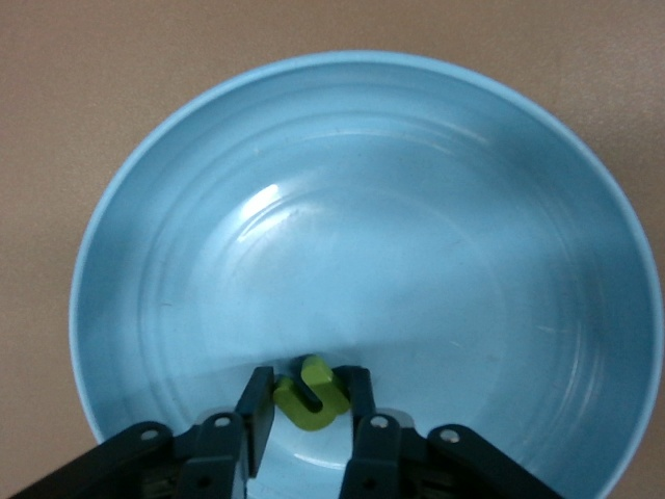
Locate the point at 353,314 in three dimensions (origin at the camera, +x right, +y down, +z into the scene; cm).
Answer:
(0.7, 2.3, 15.5)

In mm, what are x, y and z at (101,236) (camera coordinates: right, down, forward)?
(-79, -6, 135)

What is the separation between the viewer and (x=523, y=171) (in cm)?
13.2

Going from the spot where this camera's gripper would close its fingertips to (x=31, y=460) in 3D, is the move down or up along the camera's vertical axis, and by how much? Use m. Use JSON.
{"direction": "down", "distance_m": 0.032}

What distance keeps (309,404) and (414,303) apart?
0.06m

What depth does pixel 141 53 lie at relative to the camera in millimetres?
146

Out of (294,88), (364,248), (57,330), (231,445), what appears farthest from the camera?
(57,330)

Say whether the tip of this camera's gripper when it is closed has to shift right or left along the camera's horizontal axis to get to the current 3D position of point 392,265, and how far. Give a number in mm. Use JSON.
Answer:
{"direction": "right", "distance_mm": 31}

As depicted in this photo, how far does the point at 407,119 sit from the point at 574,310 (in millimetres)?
89

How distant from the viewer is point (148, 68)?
0.15 meters

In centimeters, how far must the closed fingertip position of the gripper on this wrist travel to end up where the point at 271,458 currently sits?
3.0

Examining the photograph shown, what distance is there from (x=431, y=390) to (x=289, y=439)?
63 mm

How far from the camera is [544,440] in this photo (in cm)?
15.2

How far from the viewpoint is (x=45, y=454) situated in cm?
18.3

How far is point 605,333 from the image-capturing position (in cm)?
13.7

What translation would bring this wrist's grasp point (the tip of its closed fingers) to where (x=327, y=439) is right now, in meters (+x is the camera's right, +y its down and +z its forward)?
(0.007, 0.014, 0.001)

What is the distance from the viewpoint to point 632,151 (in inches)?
5.58

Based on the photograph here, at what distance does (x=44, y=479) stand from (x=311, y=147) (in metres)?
0.12

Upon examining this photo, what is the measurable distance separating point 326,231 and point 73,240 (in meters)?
0.10

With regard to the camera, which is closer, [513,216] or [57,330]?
[513,216]

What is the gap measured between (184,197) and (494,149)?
0.354 ft

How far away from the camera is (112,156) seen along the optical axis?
154mm

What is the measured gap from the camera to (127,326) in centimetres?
15.2

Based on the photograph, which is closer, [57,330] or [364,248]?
[364,248]

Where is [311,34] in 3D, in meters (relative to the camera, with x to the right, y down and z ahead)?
(-0.009, -0.077, 0.141)

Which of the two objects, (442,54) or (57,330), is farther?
(57,330)

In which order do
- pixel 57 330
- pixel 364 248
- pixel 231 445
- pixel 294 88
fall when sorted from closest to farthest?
pixel 231 445, pixel 294 88, pixel 364 248, pixel 57 330
